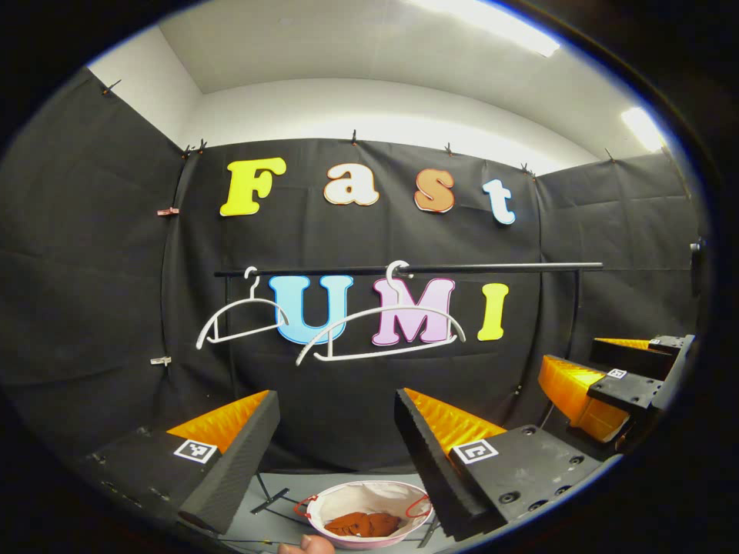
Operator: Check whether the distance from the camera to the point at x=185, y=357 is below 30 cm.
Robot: No
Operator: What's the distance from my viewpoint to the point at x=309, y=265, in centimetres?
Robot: 99.1 cm
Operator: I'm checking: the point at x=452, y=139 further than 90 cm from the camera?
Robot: Yes
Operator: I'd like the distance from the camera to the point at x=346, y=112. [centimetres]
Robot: 114.5 cm
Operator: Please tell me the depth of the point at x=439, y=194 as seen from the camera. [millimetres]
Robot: 1080 mm
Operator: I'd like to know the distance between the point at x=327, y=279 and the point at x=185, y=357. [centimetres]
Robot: 77.1 cm
